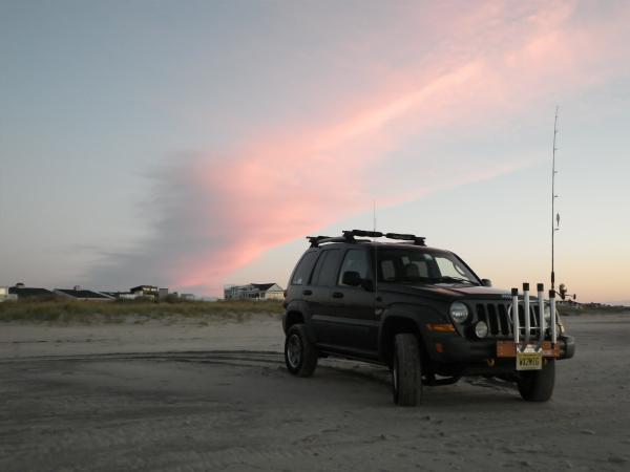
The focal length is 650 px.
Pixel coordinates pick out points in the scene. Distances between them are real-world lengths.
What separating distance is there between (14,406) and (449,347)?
4.94 m

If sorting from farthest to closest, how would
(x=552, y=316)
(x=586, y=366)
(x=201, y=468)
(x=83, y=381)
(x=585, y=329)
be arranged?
(x=585, y=329) → (x=586, y=366) → (x=83, y=381) → (x=552, y=316) → (x=201, y=468)

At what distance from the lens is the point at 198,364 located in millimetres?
11820

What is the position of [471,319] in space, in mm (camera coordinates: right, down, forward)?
(1782, 948, 7371)

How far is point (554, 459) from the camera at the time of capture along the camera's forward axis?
5.14 m

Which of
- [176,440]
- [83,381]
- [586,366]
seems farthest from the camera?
[586,366]

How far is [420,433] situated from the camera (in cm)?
607

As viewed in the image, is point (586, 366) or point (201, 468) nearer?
point (201, 468)

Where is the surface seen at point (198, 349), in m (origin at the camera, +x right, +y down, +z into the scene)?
(-2.72, 2.67, 15.23)

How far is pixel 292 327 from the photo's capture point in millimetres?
10445

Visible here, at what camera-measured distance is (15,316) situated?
78.0ft

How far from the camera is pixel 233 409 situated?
7.22 metres

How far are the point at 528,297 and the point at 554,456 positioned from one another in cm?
245

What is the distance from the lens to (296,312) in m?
10.5

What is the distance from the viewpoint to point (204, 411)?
279 inches

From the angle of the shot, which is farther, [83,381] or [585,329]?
[585,329]

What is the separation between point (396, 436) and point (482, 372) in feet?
6.24

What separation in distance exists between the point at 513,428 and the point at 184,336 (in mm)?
15941

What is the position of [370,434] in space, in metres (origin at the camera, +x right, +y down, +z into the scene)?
(0.51, 1.84, 6.02)

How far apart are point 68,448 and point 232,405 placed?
2354 millimetres

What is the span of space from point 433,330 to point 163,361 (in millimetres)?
6648

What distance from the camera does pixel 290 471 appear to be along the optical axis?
4805 mm
